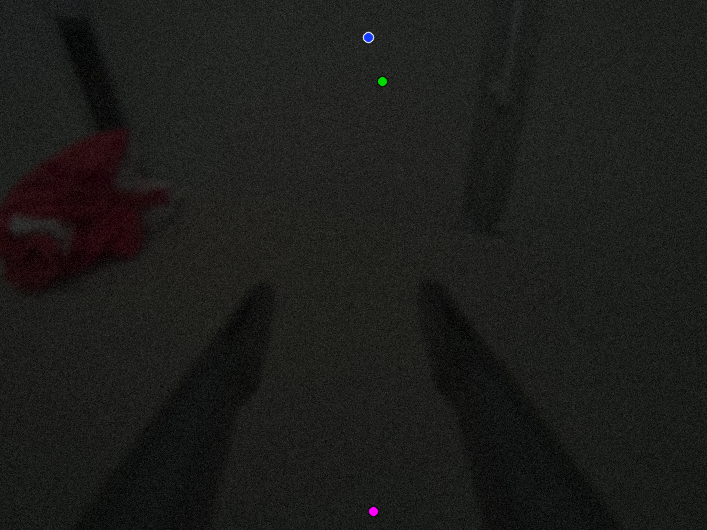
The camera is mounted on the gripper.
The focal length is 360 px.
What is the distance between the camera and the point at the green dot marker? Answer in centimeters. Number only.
66.0
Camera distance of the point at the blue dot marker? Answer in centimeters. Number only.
63.1
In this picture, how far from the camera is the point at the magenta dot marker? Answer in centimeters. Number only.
18.4
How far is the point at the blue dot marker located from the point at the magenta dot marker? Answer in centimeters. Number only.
68.9
